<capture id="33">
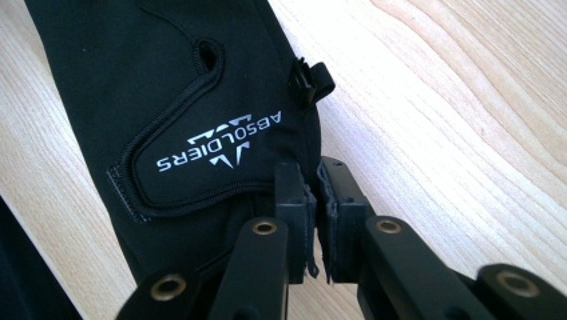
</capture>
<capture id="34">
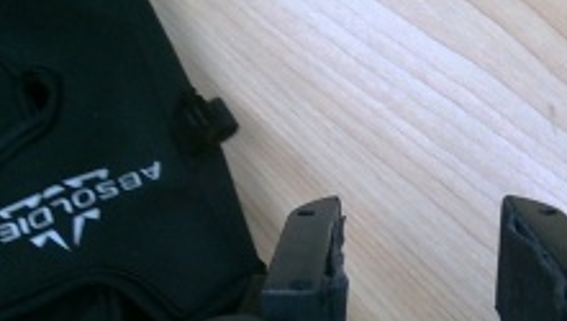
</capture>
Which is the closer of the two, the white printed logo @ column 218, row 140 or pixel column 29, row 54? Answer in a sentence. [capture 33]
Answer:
In the depth comparison of the white printed logo @ column 218, row 140 and pixel column 29, row 54, the closer one is the white printed logo @ column 218, row 140.
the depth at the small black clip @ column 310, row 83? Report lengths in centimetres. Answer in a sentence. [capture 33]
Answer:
The range from the camera to the small black clip @ column 310, row 83 is 9.2 cm.
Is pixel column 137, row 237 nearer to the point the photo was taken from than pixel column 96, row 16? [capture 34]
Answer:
Yes
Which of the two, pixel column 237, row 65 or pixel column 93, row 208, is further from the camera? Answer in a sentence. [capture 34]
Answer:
Of pixel column 237, row 65 and pixel column 93, row 208, the one with the larger depth is pixel column 237, row 65.
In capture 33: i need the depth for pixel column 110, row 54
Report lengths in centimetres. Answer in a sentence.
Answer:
In camera coordinates, pixel column 110, row 54 has a depth of 9.8 cm.
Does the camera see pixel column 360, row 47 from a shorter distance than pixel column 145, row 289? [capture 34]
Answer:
No
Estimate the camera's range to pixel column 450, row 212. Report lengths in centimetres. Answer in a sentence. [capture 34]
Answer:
The distance from the camera to pixel column 450, row 212 is 16.0 cm.
